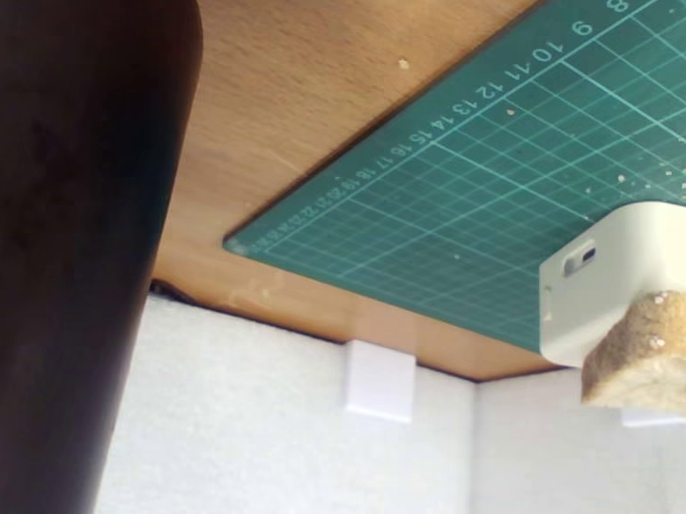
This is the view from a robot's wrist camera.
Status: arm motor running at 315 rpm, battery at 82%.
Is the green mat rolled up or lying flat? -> Lying flat.
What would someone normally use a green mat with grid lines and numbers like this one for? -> It is normally used to protect a work surface while cutting and to help measure materials.
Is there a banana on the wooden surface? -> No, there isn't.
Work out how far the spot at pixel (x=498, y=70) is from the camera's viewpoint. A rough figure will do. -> Approximately 0.26 meters.
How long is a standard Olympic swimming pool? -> A standard Olympic swimming pool is 50 metres long.
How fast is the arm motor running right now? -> 315 rpm.
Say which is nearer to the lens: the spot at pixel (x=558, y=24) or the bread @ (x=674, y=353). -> The spot at pixel (x=558, y=24).
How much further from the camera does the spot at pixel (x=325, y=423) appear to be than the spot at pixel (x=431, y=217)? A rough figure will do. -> Approximately 0.23 meters.
